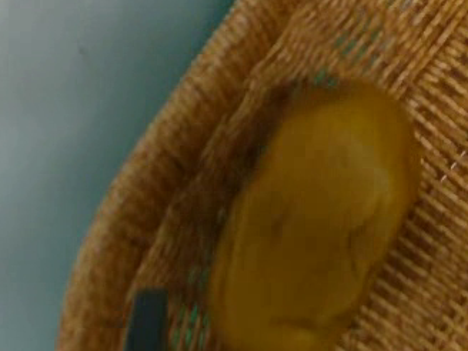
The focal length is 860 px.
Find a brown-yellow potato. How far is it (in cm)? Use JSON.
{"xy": [316, 221], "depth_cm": 24.7}
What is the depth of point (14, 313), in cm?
33.6
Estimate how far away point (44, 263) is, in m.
0.33
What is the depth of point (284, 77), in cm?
27.3
